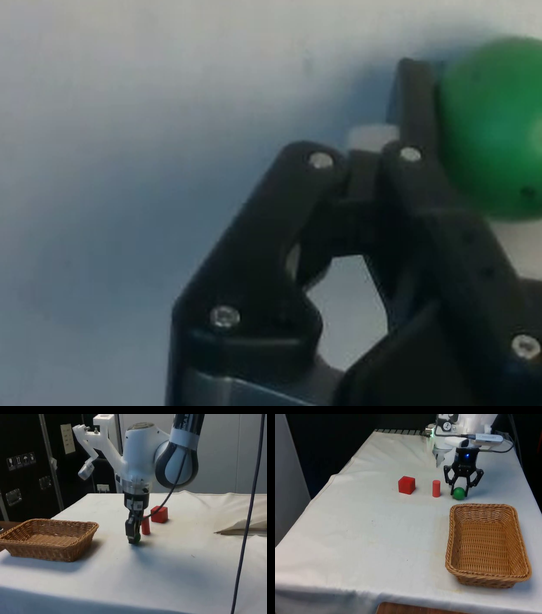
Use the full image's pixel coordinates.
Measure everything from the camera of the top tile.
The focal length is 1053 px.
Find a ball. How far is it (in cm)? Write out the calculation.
Pixel: (523, 123)
Endpoints: (518, 36), (531, 219)
Size in pixels = √((531 - 518)² + (219 - 36)²) = 183 px
Physical size ≈ 4.1 cm
Distance = focal length · physical size / size in pixels = 1053 · 4.1 / 183 = 23.6 cm
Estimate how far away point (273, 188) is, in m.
0.181
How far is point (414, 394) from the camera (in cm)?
14.0
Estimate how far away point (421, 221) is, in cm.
16.4
